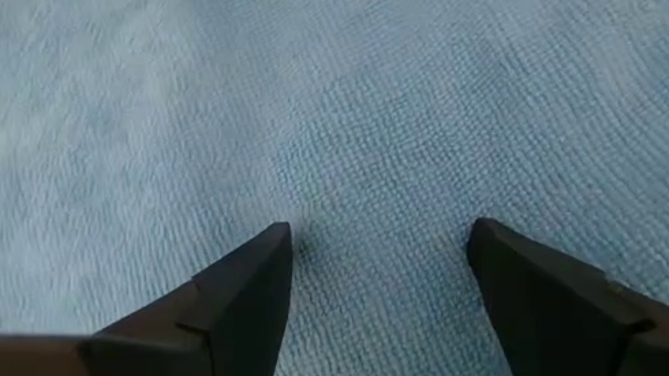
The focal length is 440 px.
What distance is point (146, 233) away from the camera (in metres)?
0.130

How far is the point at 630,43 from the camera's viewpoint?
0.359 ft

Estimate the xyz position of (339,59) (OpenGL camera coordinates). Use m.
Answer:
(0.001, 0.037, -0.126)

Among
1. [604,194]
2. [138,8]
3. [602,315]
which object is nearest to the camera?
[602,315]

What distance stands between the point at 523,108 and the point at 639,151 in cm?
2.9

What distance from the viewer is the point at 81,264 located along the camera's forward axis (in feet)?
0.438

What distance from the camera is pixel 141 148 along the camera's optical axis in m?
0.135

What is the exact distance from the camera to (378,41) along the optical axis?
12.4 cm

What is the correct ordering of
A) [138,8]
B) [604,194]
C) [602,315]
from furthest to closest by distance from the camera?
[138,8]
[604,194]
[602,315]

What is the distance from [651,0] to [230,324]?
0.126 meters

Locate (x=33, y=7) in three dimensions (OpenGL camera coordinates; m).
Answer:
(-0.105, 0.063, -0.153)

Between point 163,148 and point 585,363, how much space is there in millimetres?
118

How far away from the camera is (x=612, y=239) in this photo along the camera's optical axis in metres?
0.104

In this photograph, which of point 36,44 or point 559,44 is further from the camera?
point 36,44

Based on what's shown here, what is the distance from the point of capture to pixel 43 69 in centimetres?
14.9

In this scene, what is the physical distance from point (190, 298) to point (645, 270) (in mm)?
99

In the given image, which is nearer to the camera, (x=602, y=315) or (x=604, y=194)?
(x=602, y=315)

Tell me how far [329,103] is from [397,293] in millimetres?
55

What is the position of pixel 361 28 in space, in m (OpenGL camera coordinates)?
(0.008, 0.046, -0.125)

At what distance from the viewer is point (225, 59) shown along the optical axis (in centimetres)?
13.6

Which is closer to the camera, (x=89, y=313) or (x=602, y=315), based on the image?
(x=602, y=315)

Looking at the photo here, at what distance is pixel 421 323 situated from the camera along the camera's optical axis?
0.361 feet

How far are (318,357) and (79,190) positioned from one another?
0.089 metres
